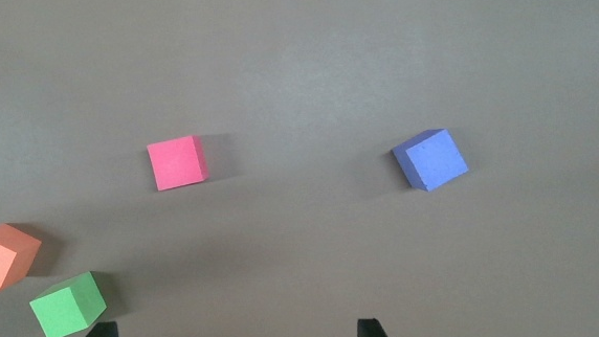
<question>Relative to the green block seen at (71, 305), tell me if the purple cube seen at (429, 158) is right or left in the image.</question>
<answer>right</answer>
<question>Is the red block seen at (178, 160) positioned to the left of the end effector?</question>
<answer>Yes</answer>
<question>Would the gripper's fingertips pass the purple cube seen at (429, 158) on a forward move of 0.22 m?</question>
<answer>No</answer>
